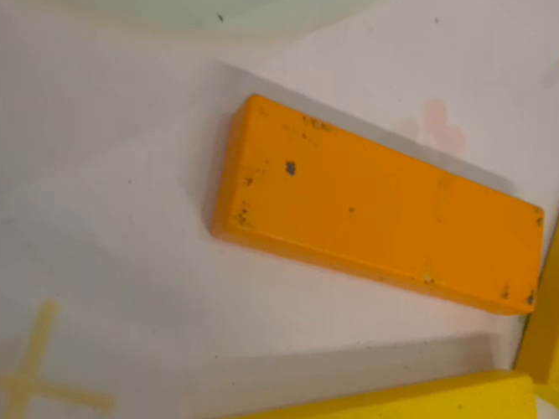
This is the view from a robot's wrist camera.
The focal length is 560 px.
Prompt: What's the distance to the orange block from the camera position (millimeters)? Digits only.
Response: 127

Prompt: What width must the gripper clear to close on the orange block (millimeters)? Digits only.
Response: 29

